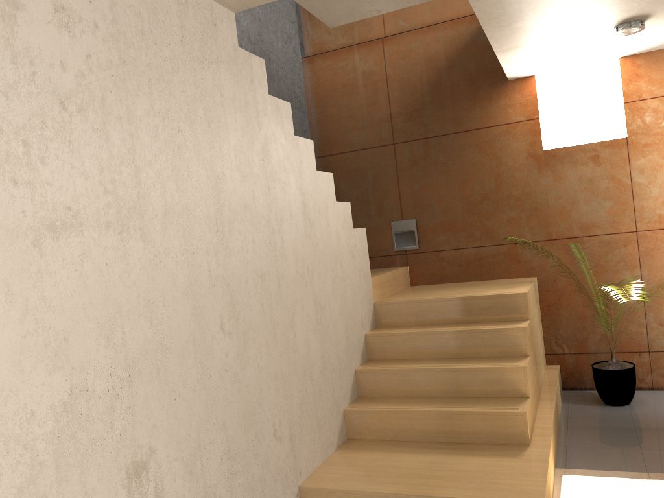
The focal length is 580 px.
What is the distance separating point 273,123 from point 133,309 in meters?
1.40

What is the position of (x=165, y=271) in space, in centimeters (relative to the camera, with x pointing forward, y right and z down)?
(210, -61, 8)

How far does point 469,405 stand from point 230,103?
2.08m

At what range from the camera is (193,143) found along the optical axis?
7.66 ft

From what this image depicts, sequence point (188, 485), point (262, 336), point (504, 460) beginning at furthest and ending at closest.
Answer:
point (504, 460), point (262, 336), point (188, 485)

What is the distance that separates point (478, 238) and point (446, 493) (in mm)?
2607

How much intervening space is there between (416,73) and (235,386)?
3.44m

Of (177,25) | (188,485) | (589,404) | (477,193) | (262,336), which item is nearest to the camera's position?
(188,485)

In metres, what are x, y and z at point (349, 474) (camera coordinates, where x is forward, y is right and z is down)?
(2.93, 0.09, 1.15)

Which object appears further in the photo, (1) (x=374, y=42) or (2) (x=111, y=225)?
(1) (x=374, y=42)

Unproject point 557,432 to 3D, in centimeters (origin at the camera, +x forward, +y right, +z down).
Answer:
(364, 143, 116)

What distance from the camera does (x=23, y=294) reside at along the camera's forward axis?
1.56m

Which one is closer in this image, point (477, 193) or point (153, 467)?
point (153, 467)

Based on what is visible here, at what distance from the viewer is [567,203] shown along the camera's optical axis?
4.52 meters

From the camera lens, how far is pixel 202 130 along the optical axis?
2.40 metres

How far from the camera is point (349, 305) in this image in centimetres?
370

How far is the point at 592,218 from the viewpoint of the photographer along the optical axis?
4.45 meters

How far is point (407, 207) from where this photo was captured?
5.02 metres

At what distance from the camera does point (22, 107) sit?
1.61 m

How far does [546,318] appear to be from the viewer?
463 centimetres

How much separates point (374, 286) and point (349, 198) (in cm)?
128

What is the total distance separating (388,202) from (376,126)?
69 cm

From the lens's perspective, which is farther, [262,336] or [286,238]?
[286,238]
